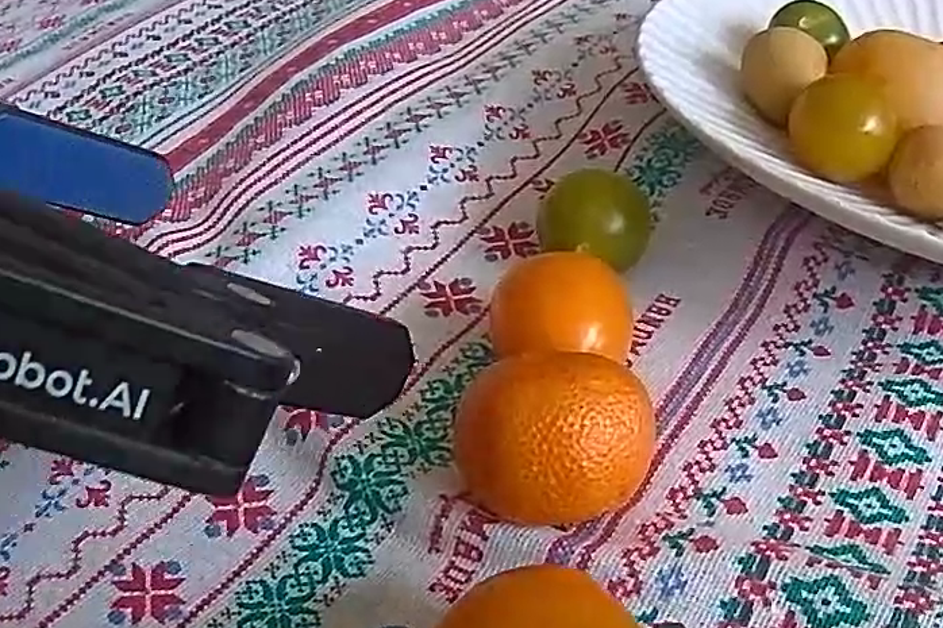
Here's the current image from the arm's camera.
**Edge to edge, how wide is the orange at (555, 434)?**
Just about 3.7 centimetres.

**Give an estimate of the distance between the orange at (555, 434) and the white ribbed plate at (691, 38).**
Around 16.6 centimetres.

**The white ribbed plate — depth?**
It's 28.7 centimetres away.

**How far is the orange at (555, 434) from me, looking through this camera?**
Looks like 17.8 centimetres.

